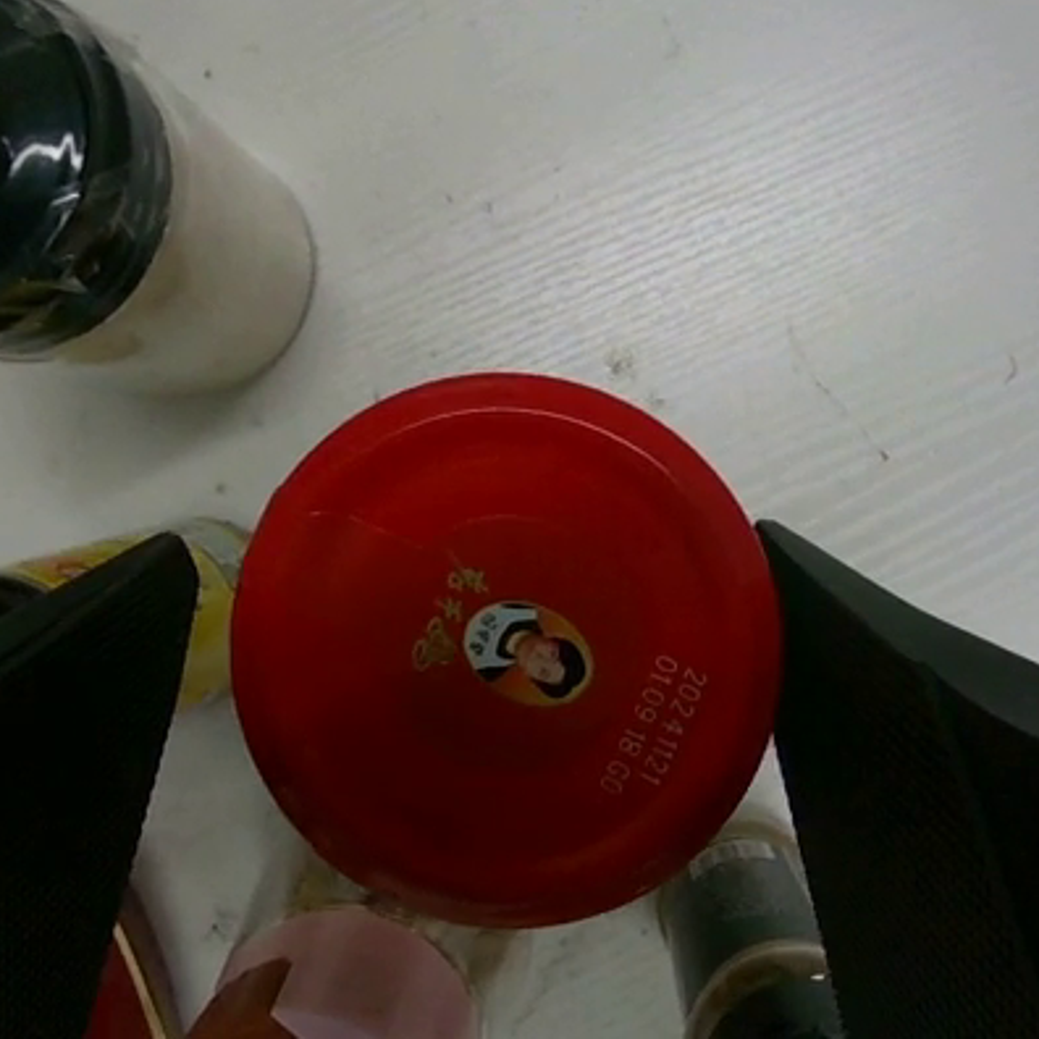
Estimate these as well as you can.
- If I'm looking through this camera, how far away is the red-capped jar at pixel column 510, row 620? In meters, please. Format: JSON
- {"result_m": 0.120}
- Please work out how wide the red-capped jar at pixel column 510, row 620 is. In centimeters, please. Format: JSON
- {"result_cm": 6.4}
